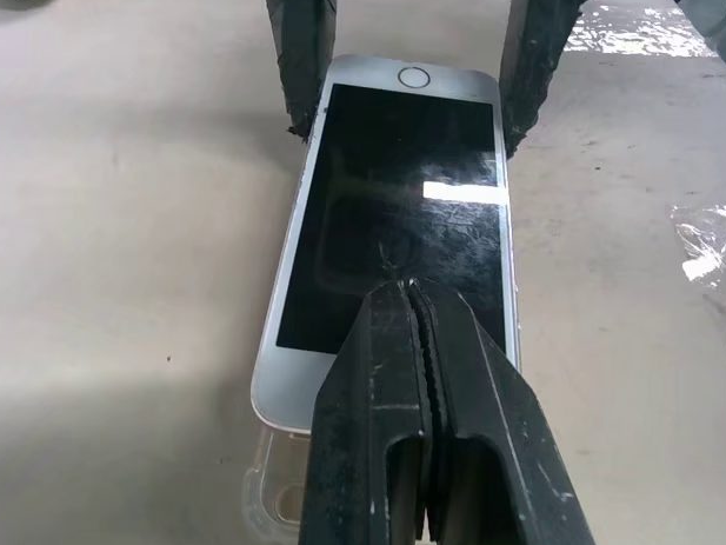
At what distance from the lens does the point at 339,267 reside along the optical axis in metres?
0.112

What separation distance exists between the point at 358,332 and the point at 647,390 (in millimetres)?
93

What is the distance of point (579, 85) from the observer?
202 mm

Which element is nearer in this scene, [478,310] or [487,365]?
[487,365]

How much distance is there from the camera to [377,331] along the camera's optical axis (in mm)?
72

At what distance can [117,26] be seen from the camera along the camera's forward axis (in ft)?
0.675

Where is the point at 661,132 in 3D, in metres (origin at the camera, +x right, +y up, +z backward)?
(0.121, 0.057, -0.185)

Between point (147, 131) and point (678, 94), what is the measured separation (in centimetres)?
22.2

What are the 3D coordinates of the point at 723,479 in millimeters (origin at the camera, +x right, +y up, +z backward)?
(88, -51, -110)

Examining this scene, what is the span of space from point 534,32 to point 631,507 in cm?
12.4

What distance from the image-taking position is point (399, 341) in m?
0.070

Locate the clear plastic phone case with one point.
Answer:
(271, 504)

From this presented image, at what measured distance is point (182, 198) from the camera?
0.153 metres

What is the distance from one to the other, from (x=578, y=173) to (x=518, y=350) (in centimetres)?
9.4

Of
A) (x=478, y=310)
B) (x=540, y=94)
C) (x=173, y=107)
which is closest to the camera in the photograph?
(x=478, y=310)

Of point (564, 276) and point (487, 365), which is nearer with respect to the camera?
point (487, 365)

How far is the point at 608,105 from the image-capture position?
0.194 m

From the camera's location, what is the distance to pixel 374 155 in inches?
5.10
